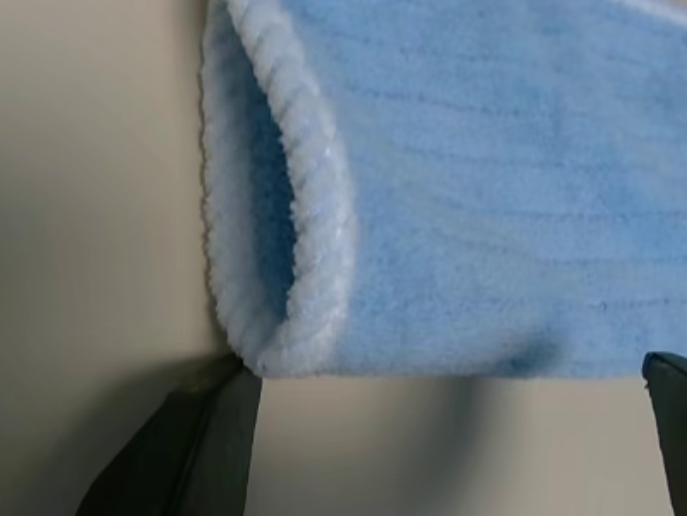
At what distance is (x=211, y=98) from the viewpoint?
0.144m

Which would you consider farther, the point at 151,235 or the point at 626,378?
the point at 626,378

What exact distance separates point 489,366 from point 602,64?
0.356 ft

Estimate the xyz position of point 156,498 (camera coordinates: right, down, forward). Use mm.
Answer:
(-22, 28, 79)

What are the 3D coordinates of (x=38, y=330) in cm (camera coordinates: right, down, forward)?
(-5.3, 1.3, 12.1)

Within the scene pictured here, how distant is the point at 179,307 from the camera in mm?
133

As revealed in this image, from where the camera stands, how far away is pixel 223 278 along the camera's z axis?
0.133 meters

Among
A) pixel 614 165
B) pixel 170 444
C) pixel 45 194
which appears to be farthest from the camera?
pixel 614 165

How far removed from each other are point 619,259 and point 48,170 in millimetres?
137

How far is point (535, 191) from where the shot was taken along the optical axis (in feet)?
0.552

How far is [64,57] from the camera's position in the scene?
13.7cm

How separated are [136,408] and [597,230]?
122 millimetres

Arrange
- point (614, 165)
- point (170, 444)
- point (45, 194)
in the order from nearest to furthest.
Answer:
1. point (170, 444)
2. point (45, 194)
3. point (614, 165)

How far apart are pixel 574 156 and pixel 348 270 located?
91 millimetres

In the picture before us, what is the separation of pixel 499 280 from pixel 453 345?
0.78 inches

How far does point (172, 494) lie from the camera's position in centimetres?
7.9

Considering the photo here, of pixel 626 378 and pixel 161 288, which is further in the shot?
pixel 626 378

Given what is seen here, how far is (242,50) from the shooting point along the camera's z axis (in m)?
0.140

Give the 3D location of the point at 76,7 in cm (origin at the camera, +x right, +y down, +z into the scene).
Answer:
(-5.3, -5.0, 14.1)

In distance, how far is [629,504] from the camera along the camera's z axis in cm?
17.6

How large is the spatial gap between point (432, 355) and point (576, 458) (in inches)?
2.71

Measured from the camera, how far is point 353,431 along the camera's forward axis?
0.143 m
